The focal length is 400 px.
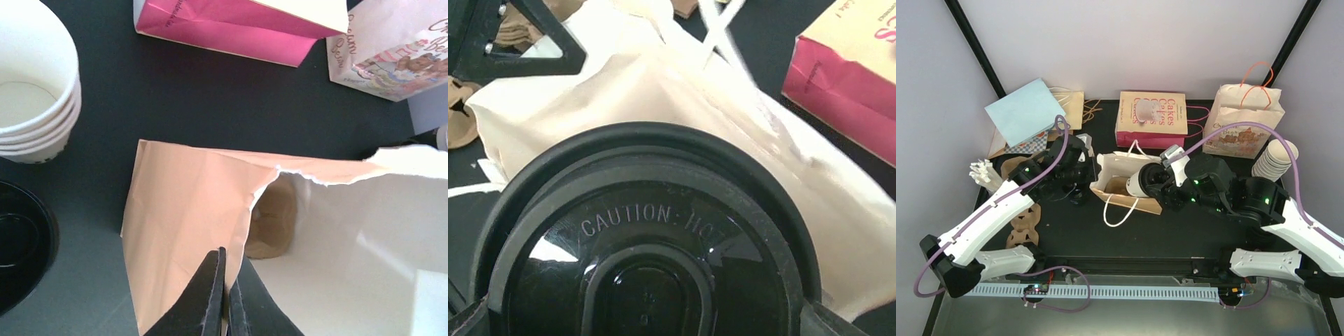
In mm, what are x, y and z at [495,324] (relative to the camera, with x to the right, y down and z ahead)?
(-38, 34, 81)

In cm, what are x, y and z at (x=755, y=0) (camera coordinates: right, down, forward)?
(12.8, -25.8, 63.4)

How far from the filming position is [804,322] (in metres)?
0.085

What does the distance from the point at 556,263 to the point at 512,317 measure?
0.049ft

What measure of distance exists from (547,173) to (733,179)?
0.155 feet

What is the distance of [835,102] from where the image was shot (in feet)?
1.579

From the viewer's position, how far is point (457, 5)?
177 millimetres

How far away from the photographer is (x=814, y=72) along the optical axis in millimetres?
472

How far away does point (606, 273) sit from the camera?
0.276ft

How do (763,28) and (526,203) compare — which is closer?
(526,203)

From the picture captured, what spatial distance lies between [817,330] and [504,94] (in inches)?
8.73

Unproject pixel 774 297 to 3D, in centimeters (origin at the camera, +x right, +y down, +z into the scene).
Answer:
(2.3, 2.9, 9.0)

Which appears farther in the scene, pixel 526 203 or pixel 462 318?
pixel 526 203

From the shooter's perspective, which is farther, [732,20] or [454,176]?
[732,20]

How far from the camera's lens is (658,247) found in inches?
3.36

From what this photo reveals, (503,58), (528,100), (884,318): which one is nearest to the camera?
(503,58)

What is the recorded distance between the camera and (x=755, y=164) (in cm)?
10.3

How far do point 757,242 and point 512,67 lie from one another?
0.598 feet

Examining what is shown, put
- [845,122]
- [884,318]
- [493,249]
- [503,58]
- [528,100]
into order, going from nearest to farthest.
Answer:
[493,249]
[503,58]
[528,100]
[884,318]
[845,122]

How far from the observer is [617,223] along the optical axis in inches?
3.44

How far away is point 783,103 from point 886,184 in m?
0.155

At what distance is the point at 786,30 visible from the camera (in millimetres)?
600

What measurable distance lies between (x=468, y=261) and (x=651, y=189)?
0.442 metres
